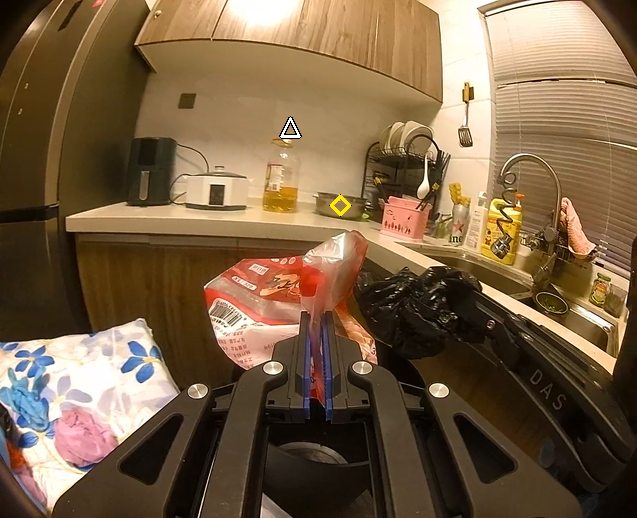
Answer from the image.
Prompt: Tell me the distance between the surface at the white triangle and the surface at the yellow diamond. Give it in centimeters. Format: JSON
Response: {"answer_cm": 51.9}

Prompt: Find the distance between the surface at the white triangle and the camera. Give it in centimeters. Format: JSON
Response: {"answer_cm": 117.7}

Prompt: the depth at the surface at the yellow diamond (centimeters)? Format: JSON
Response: {"answer_cm": 113.6}

